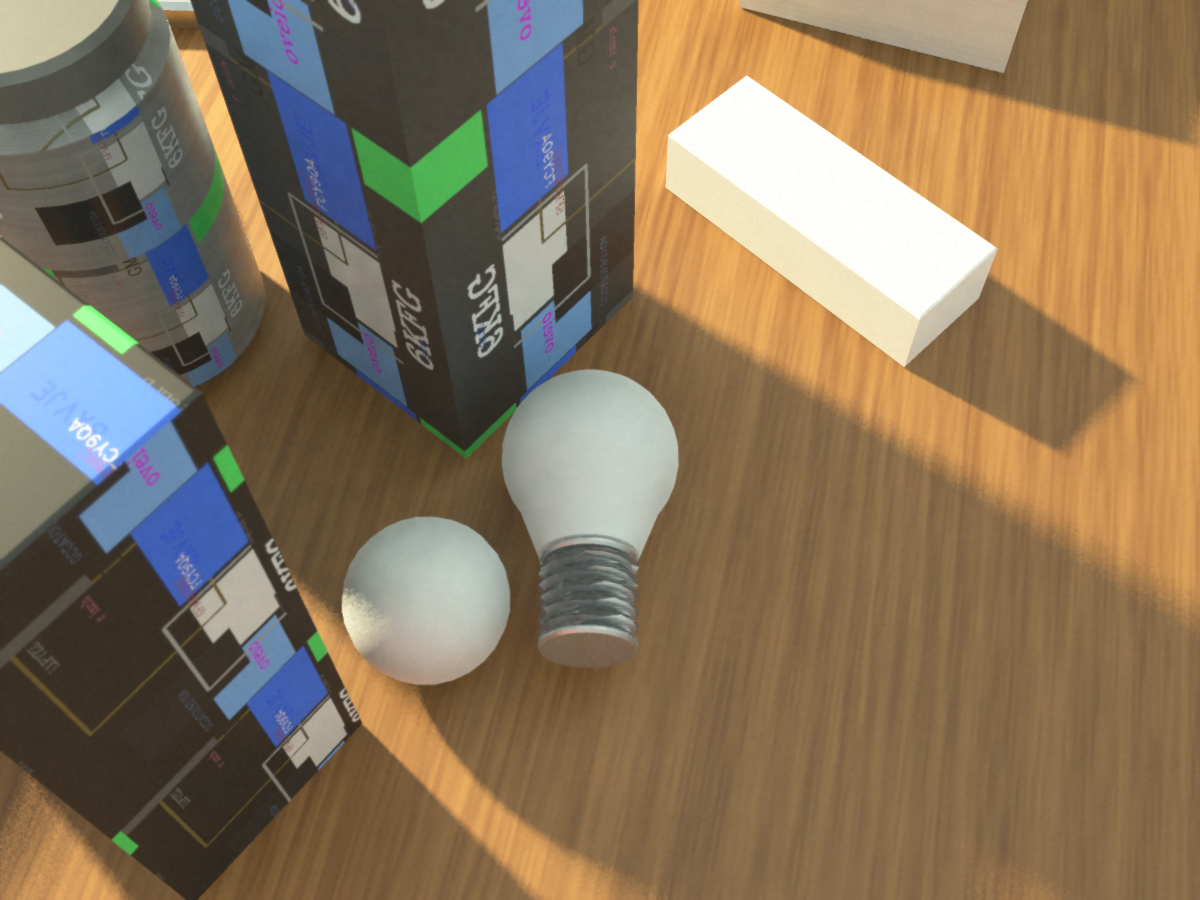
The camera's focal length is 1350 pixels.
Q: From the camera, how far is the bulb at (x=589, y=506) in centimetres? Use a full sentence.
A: The bulb at (x=589, y=506) is at a depth of 34.1 cm.
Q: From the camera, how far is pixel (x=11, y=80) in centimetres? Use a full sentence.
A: Pixel (x=11, y=80) is at a depth of 29.5 cm.
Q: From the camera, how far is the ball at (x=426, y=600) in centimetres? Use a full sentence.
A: The ball at (x=426, y=600) is at a depth of 32.6 cm.
